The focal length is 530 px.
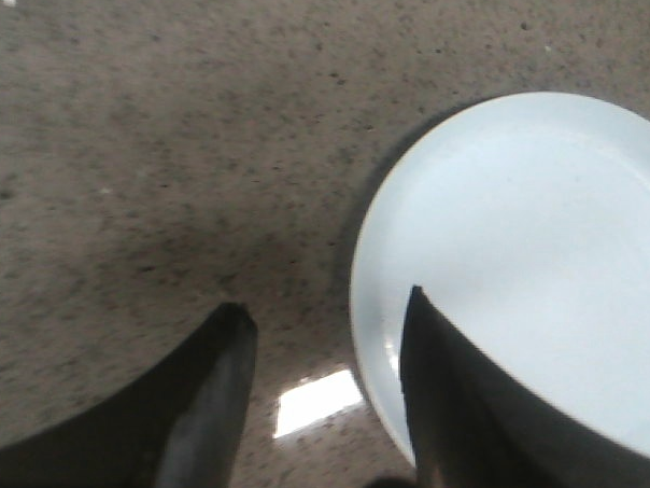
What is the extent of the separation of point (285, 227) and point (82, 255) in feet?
0.265

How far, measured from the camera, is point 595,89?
0.798ft

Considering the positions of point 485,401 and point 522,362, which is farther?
point 522,362

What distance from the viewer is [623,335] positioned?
234 mm

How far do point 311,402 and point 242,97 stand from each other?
0.130m

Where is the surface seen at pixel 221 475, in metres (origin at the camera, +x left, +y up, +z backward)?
(0.019, -0.043, -0.101)

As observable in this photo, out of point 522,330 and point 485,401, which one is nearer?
point 485,401

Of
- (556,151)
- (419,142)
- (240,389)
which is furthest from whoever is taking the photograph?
(556,151)

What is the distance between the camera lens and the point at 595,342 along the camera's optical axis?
9.14 inches

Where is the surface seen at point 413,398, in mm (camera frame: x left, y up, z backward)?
(-19, -33, -117)

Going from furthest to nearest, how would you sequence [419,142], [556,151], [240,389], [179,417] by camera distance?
[556,151], [419,142], [240,389], [179,417]

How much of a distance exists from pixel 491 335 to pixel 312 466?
0.092 meters

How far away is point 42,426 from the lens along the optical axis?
0.205 m

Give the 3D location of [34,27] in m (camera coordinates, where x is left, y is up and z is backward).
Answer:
(0.118, 0.088, -0.213)

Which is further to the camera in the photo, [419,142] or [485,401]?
[419,142]

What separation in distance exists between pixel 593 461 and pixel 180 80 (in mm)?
203

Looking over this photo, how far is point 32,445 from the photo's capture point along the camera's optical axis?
0.225 feet

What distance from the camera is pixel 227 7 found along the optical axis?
224 millimetres

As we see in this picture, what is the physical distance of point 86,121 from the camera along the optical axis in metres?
0.214

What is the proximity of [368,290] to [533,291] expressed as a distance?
0.076 m

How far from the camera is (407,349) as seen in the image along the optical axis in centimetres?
13.0

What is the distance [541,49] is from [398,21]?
0.224 ft

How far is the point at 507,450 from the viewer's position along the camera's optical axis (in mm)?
71
